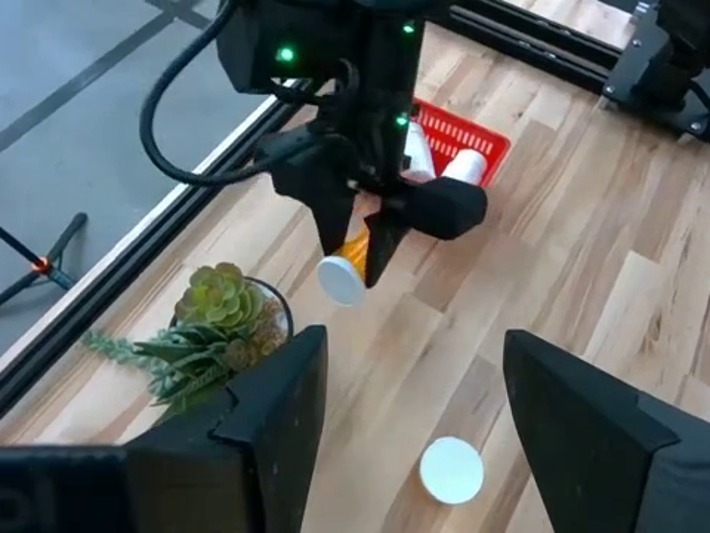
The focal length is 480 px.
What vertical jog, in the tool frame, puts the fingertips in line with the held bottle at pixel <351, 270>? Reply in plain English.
For the arm to point straight at the held bottle at pixel <351, 270>, its up/down shift in the gripper's own frame is 75 millimeters down.

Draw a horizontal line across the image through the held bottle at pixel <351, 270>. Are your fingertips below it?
Yes.

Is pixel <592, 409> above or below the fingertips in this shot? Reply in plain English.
Pixel <592, 409> appears below the fingertips in the shot.

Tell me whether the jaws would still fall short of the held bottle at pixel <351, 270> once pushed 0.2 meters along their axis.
yes

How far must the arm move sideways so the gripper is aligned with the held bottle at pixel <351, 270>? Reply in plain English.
Laterally, the held bottle at pixel <351, 270> lies away from the gripper tips by 33 millimeters left.

